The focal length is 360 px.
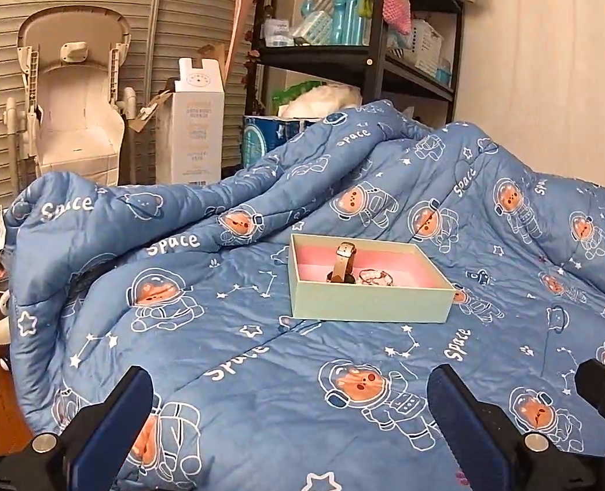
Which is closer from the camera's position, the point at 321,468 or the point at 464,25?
the point at 321,468

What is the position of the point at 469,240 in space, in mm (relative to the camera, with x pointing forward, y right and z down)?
(609, 310, -12)

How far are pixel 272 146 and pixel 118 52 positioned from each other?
92.3 centimetres

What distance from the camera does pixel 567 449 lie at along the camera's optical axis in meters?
0.22

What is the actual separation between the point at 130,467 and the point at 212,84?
71.6 centimetres

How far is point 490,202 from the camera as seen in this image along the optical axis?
0.62 metres

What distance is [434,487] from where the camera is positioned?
195 millimetres

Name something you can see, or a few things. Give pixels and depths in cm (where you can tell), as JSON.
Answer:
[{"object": "small pink-white bracelet", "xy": [374, 277]}, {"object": "quilt", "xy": [289, 414], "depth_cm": 25.4}, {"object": "beige strap", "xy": [345, 262], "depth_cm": 45.8}, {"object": "baby seat", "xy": [75, 96], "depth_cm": 111.7}, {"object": "white carton", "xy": [197, 125], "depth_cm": 71.0}, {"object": "black shelf rack", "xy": [376, 62], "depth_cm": 83.9}]

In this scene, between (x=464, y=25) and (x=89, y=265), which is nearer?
(x=89, y=265)

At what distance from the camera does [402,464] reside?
214 millimetres

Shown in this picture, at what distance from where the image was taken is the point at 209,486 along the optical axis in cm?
20.8

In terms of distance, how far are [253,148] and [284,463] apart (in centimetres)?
73.1

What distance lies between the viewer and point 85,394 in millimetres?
272

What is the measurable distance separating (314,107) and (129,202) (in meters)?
0.68

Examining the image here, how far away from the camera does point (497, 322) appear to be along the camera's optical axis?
429 mm

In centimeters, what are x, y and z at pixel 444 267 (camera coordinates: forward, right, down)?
(58.4, 24.7, 3.6)

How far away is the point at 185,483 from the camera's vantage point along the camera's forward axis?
0.22 m

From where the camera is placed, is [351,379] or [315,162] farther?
[315,162]
